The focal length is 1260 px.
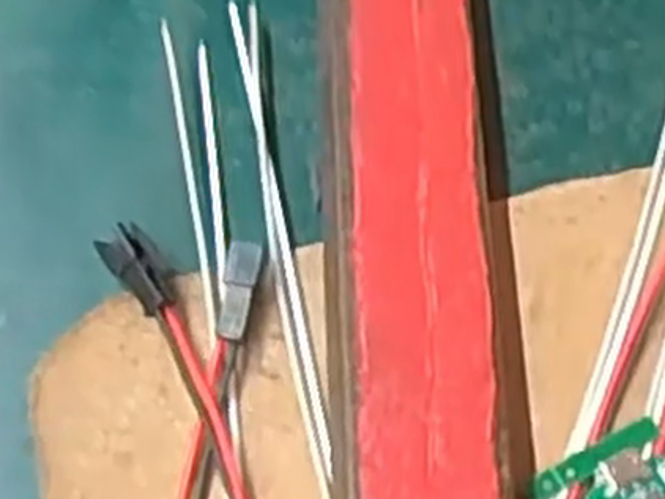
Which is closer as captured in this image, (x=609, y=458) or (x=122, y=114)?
(x=609, y=458)

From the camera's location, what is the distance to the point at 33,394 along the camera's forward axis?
0.239 meters

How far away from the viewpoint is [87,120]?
0.265 m

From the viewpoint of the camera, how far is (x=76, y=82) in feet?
0.878

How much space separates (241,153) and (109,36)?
4.1 centimetres

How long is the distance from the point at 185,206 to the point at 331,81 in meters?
0.039

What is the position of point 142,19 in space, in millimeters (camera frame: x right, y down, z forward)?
(-41, -50, 272)

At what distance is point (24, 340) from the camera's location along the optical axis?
0.808ft

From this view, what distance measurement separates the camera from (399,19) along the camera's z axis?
0.249 m

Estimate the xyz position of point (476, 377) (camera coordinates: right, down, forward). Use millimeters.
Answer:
(26, 23, 224)

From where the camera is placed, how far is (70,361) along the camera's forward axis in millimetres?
241

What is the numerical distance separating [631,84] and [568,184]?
30 millimetres

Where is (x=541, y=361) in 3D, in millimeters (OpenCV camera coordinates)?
(41, 22, 247)

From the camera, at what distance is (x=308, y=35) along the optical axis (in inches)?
10.83

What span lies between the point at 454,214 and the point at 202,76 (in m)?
0.067

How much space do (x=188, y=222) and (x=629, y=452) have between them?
0.096 m

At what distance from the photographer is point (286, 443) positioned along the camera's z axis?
0.782 ft

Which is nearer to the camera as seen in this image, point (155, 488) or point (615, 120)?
point (155, 488)

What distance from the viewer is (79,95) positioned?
267 mm

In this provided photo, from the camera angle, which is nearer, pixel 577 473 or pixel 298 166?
pixel 577 473

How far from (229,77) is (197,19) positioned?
0.017 metres
